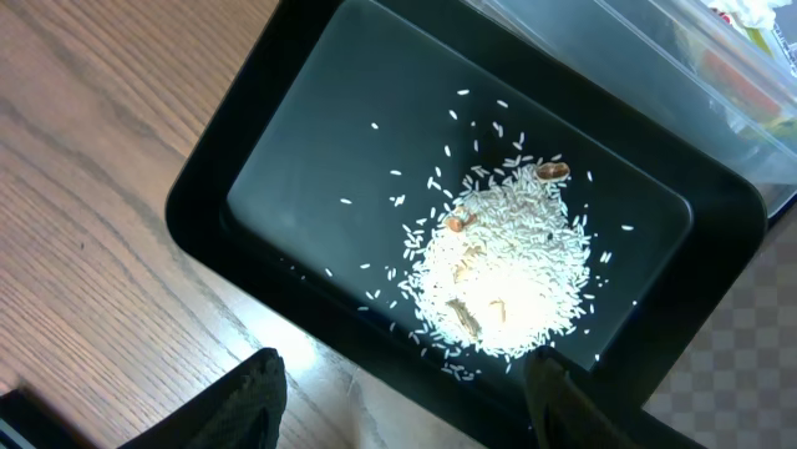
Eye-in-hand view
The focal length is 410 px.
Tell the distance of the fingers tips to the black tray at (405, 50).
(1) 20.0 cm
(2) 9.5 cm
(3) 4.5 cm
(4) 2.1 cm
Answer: 1
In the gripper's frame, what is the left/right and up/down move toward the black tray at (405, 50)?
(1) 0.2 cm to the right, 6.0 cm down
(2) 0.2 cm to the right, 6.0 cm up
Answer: 2
